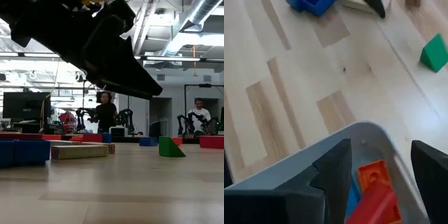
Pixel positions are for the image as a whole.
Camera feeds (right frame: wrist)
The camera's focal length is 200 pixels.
Operator: am I lined up on the white tray located at (367, 133) to within 0.7 inches
Answer in JSON.
Robot: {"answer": false}
Operator: how far do I still have to push forward to be even with the white tray located at (367, 133)
In inches, please. Answer in JSON.
Robot: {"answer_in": 3.4}
